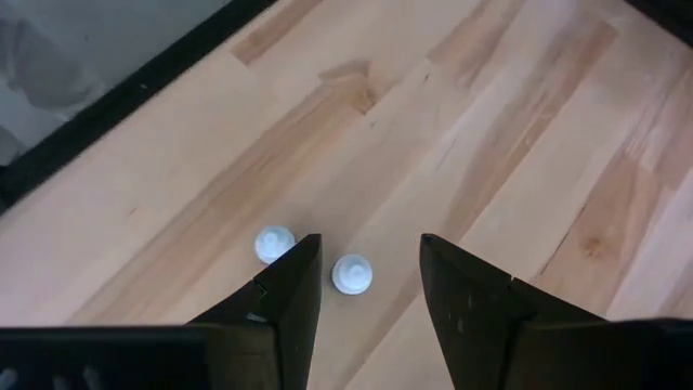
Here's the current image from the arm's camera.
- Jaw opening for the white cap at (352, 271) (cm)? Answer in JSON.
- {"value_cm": 1.7}
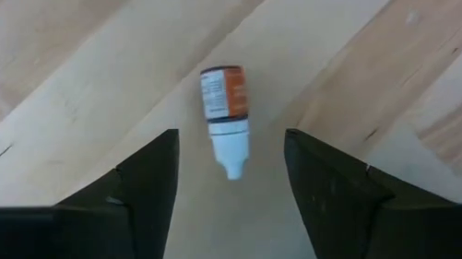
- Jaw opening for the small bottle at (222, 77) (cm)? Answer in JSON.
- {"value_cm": 1.6}
